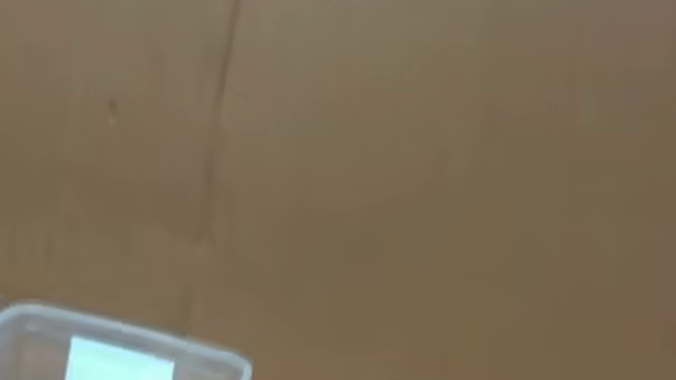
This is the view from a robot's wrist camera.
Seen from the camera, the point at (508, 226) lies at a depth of 62 centimeters.
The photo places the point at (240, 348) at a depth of 64 centimeters.
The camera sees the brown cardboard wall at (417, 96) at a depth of 60 centimeters.
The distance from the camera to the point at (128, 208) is 62 centimeters.
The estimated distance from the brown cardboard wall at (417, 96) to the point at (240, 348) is 29 centimeters.
